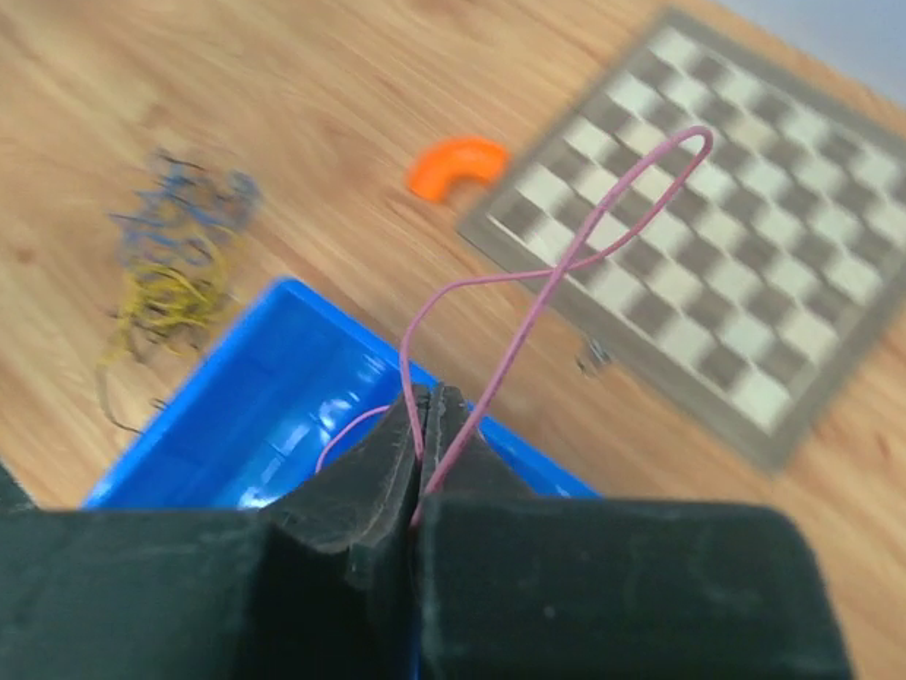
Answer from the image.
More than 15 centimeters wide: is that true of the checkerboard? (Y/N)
Y
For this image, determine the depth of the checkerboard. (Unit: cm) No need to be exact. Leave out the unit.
46
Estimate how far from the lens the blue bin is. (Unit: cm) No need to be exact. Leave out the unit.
47
